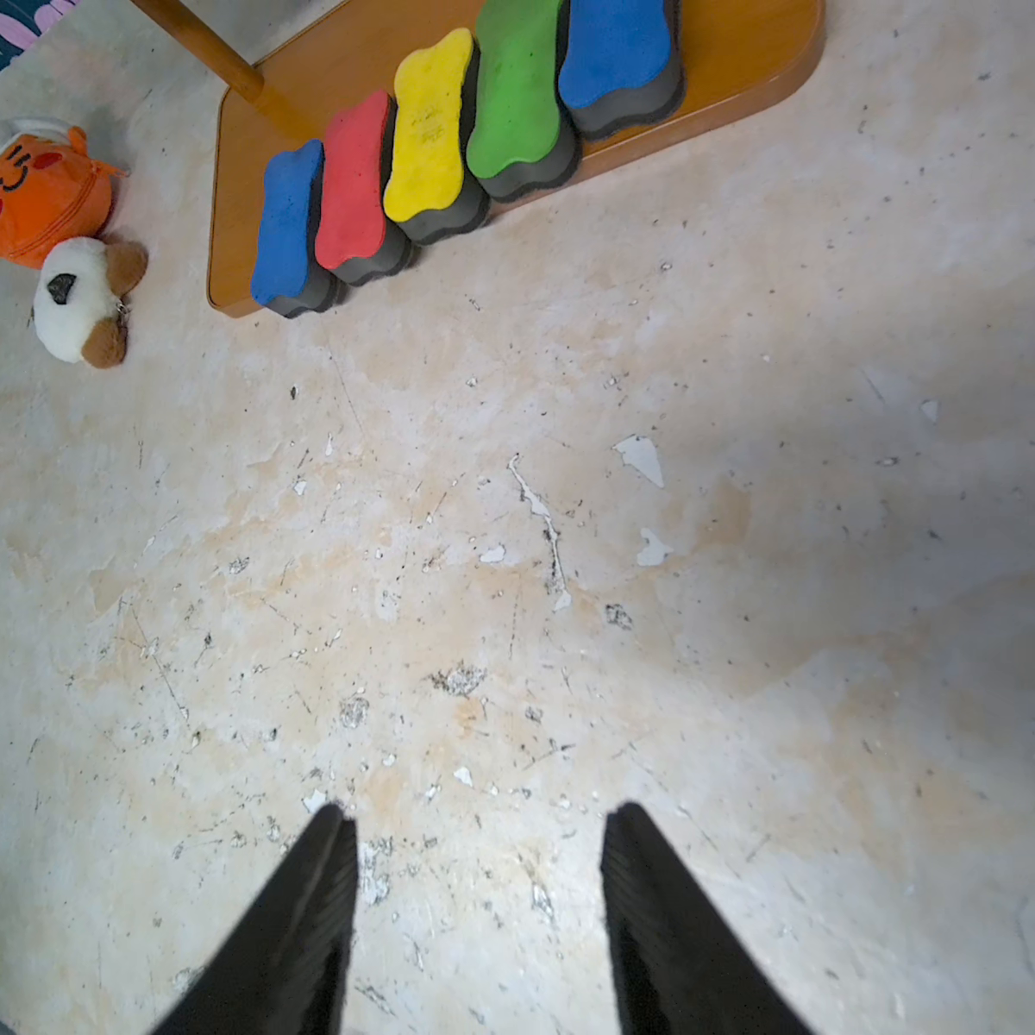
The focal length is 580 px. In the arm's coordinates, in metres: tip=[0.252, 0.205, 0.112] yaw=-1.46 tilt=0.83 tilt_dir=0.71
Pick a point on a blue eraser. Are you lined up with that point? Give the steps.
Blue eraser: pixel (293, 285)
Where the gripper would land if lowered straight down: (640, 736)
Error right in the picture ≈ -0.131 m
Error up in the picture ≈ 0.167 m
Picture right, in the arm's axes = (cos(yaw), sin(yaw)) = (cos(-1.46), sin(-1.46)) = (0.111, -0.994)
Picture up, in the arm's axes = (-sin(yaw), cos(yaw)) = (0.994, 0.111)
Move = error right × picture right + error up × picture up = -0.131 × (0.111, -0.994) + 0.167 × (0.994, 0.111) = (0.151, 0.149) m
Goal = tip + move = (0.252, 0.205) + (0.151, 0.149) = (0.403, 0.354) m
Distance to move = √(0.151² + 0.149²) = 0.212 m
Lined up (within 0.02 m)? 0.212 ≥ 0.02, so no
